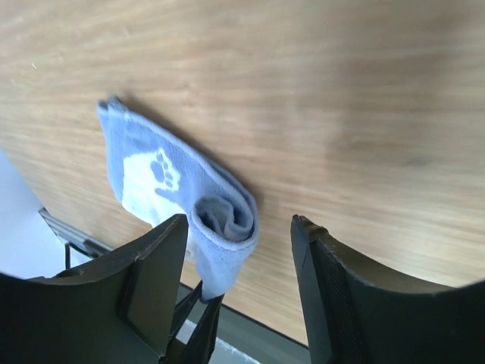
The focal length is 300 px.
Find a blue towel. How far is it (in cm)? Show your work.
Pixel: (162, 178)
Edges: (99, 101), (242, 263)
Size in the image = √((242 − 99)² + (263 − 101)²) = 216 px
Actual size ≈ 18.2 cm
Distance from the camera = focal length × actual size ÷ size in the image = 300 × 18.2 ÷ 216 = 25.3 cm
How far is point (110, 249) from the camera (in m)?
0.55
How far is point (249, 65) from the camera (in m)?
0.16
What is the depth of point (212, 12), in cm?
15.6
